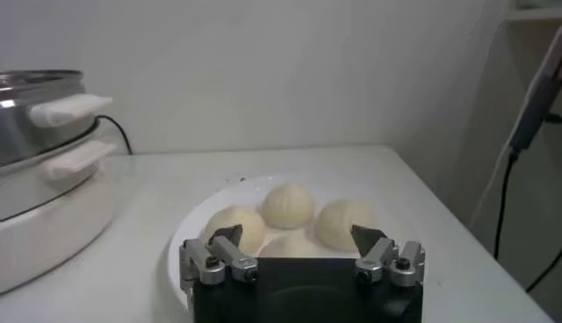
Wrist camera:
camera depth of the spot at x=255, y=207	18.1 inches
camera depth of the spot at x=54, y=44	23.3 inches
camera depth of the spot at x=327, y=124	26.3 inches
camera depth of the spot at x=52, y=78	15.7 inches
